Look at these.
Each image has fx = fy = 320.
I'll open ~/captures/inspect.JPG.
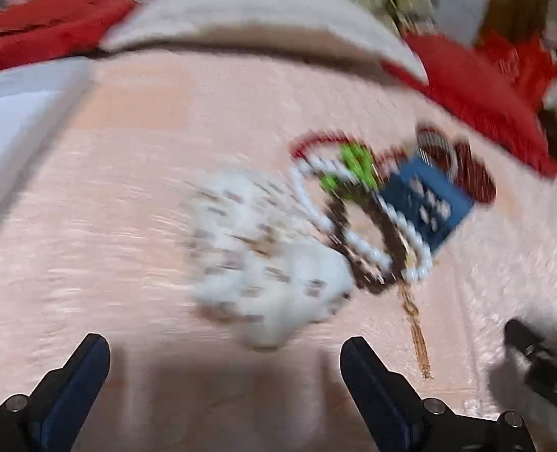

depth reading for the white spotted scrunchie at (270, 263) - 13.2cm
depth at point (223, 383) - 12.5cm
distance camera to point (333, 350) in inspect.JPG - 14.8cm
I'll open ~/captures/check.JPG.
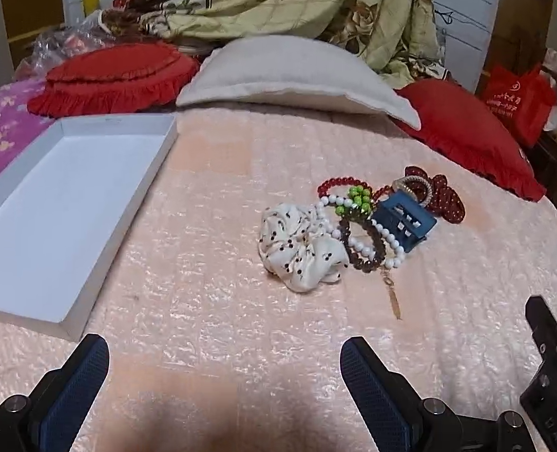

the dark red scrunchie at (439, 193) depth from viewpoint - 38.7cm
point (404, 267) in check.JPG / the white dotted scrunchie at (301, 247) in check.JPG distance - 13.0cm
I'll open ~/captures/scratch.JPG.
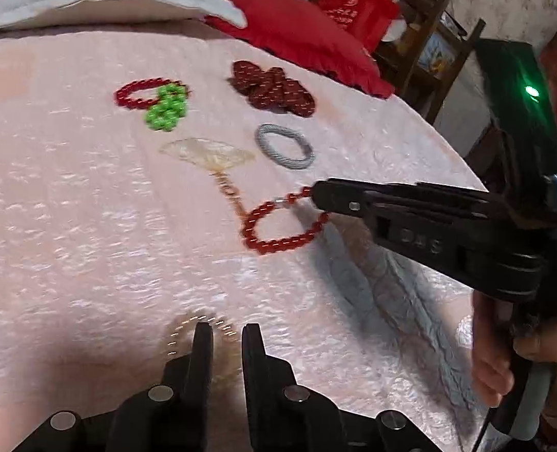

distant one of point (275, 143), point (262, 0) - point (262, 0)
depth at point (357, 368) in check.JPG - 9.8cm
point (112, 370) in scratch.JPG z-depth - 11.4cm
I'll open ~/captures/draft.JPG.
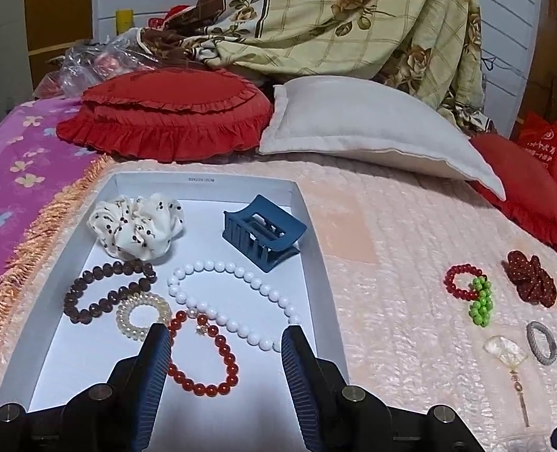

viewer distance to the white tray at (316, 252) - 26.7cm
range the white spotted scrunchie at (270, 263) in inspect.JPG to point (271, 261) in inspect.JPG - 0.1cm
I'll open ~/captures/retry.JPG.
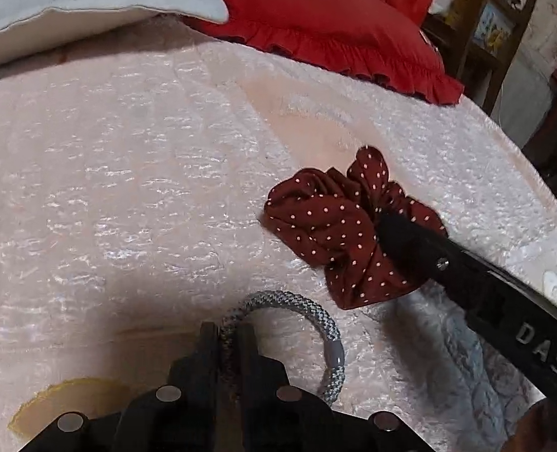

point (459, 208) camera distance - 23.2cm
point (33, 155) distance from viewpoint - 15.1cm
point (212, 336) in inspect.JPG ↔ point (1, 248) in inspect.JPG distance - 13.9cm
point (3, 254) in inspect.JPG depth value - 13.2cm
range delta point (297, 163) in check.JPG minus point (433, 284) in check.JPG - 11.8cm
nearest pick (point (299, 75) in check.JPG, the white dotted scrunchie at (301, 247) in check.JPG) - the white dotted scrunchie at (301, 247) in check.JPG
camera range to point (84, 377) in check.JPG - 7.5cm
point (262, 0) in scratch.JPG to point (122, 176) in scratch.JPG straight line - 54.2cm
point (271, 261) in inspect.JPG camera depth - 13.3cm
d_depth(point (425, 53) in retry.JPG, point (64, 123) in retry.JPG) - 16.6cm
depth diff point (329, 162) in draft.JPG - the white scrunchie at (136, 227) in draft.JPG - 24.2cm
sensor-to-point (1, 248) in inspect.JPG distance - 13.3cm
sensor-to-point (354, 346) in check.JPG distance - 10.4cm
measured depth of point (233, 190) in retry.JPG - 17.3cm
